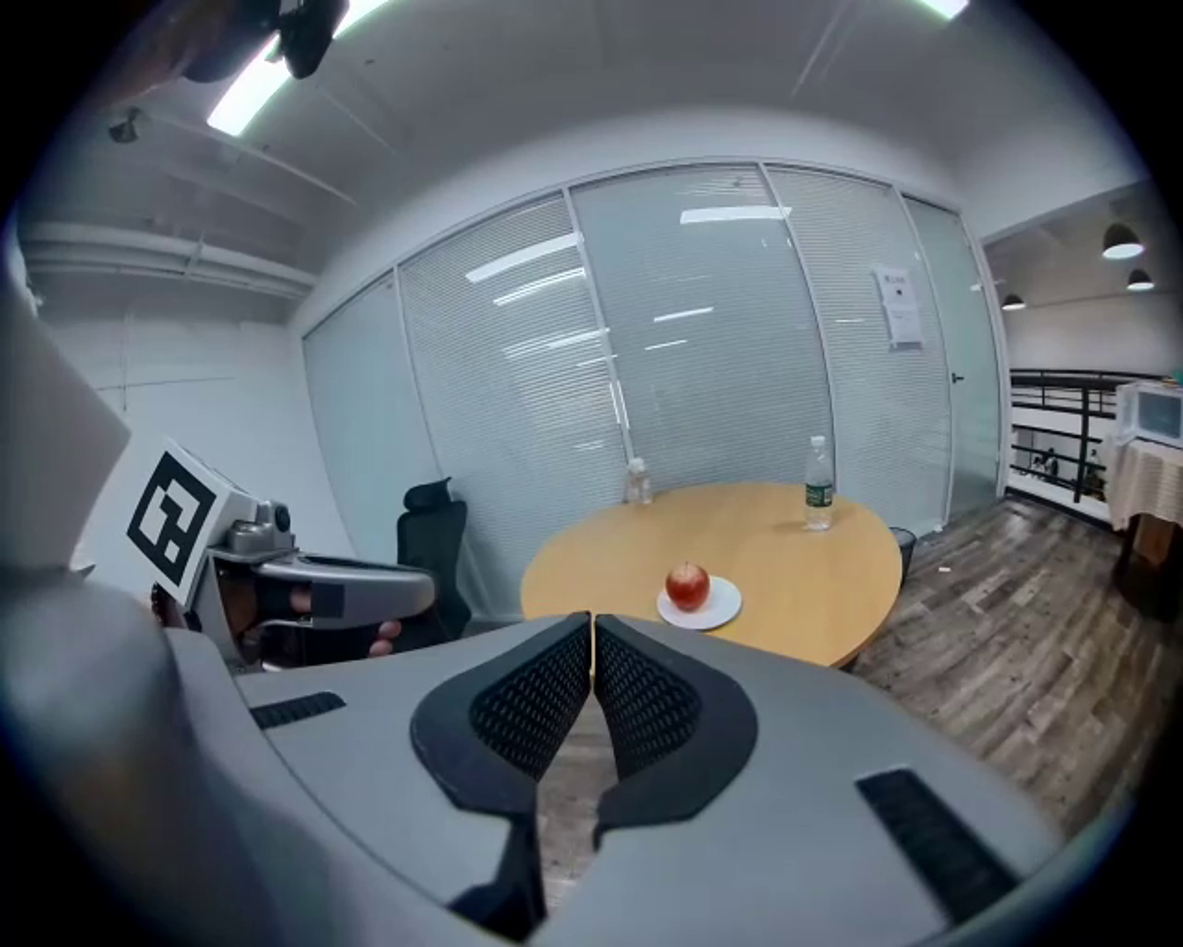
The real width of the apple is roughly 77 millimeters.
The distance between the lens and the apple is 423 millimeters.
